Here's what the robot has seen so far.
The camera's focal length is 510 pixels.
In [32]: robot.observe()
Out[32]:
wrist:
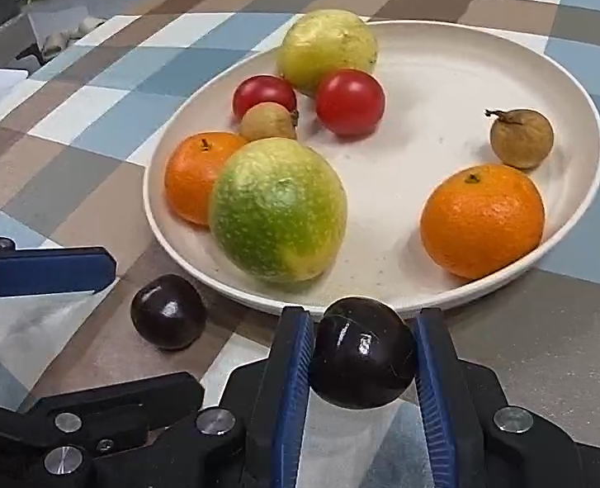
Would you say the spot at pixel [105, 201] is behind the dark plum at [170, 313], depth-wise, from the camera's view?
Yep
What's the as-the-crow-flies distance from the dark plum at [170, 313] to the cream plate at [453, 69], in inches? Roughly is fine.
Roughly 8 inches
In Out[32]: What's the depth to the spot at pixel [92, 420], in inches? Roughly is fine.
Roughly 5 inches
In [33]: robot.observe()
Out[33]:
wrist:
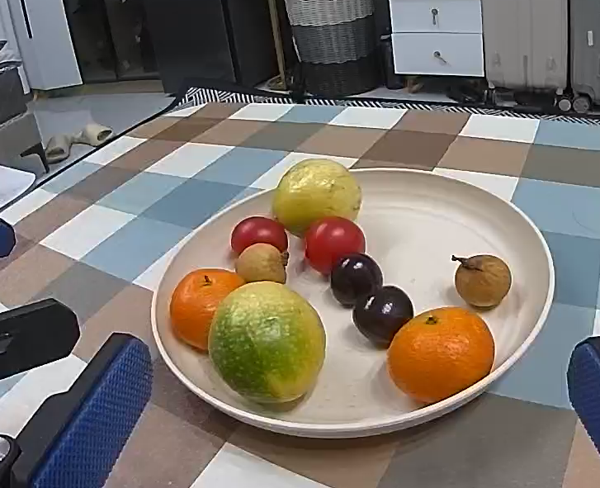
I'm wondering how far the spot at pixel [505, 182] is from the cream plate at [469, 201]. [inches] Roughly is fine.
Roughly 3 inches
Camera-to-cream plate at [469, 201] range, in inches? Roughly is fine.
Roughly 12 inches
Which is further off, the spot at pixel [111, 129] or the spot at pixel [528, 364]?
The spot at pixel [111, 129]
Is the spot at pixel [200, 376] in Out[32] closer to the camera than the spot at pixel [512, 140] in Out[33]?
Yep
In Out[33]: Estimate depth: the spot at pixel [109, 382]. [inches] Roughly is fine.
Roughly 4 inches
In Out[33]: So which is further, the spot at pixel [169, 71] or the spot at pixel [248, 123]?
The spot at pixel [169, 71]
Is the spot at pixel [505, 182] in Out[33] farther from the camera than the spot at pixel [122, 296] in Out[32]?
Yep
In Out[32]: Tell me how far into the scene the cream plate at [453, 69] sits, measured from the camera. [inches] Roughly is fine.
Roughly 11 inches
